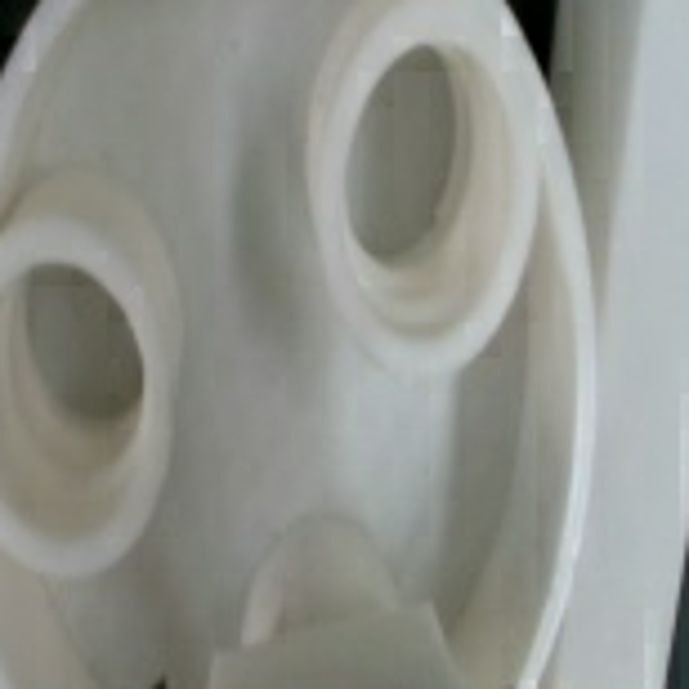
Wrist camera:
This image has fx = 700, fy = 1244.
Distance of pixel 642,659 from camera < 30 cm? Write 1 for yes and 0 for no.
1
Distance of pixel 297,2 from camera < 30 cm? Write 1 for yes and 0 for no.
1
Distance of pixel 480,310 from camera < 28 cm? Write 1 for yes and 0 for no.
1
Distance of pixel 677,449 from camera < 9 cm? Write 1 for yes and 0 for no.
0
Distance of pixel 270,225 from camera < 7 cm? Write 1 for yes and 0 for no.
0
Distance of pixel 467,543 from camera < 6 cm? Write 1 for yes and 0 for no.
0
